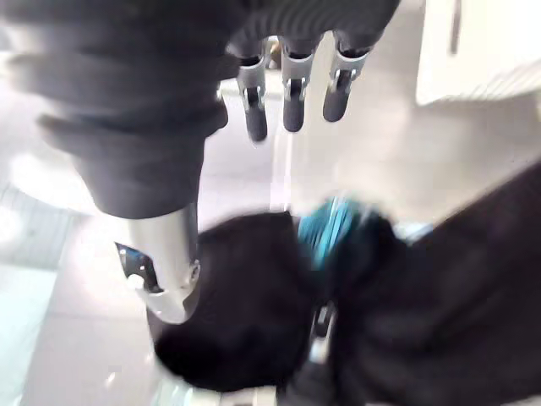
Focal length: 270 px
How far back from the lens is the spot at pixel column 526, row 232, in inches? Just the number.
6.2
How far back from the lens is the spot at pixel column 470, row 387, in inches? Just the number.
6.2
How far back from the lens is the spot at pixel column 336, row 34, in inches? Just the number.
4.6
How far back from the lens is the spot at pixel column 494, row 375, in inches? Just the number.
6.0
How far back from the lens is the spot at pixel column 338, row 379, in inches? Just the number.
7.6
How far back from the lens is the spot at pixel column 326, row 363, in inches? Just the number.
7.6
